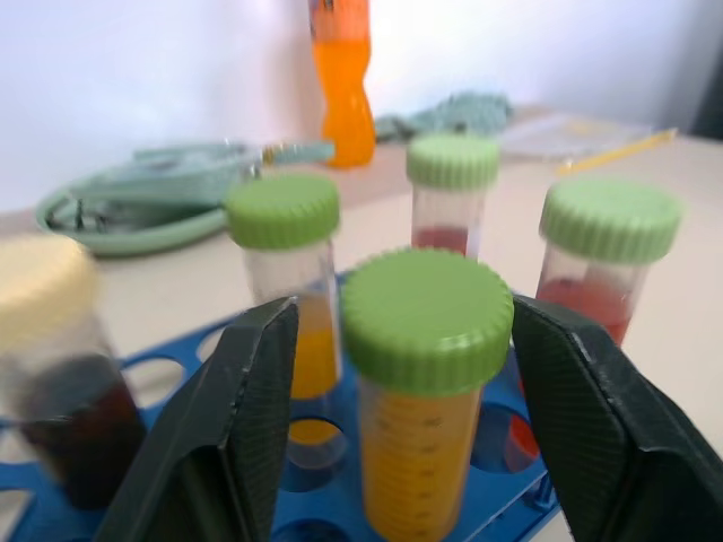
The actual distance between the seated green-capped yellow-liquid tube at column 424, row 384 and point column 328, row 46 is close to 450 millimeters.
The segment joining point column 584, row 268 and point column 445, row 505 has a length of 72 millimeters.
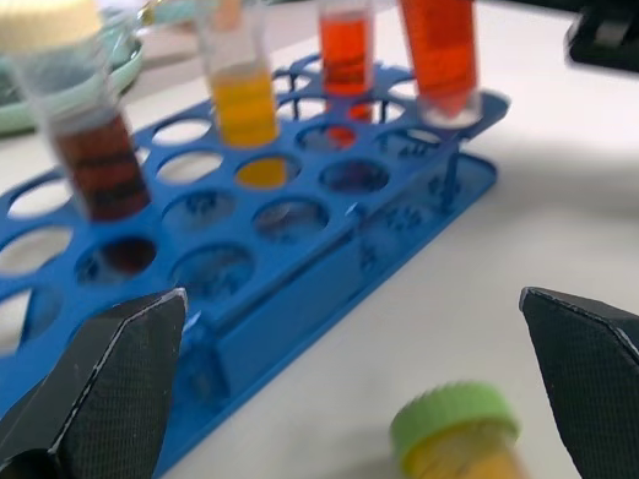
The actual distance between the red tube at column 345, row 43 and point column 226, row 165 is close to 92 millimeters.
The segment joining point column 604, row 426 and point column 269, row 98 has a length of 180 millimeters.
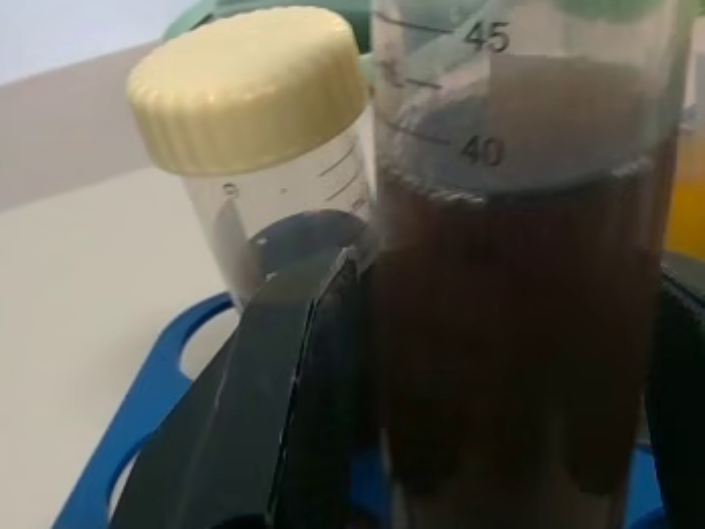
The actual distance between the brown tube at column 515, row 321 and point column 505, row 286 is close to 4 millimeters.
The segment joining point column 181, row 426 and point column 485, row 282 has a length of 28 millimeters.
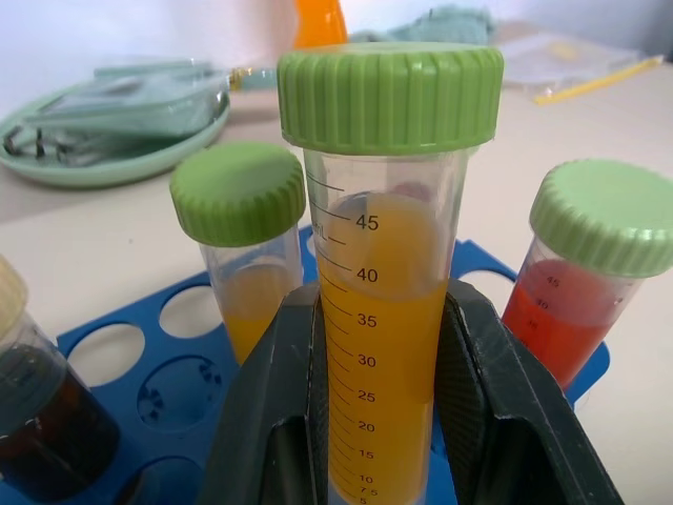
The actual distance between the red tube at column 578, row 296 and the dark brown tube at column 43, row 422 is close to 138 millimeters.
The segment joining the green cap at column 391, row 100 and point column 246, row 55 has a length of 486 millimeters.
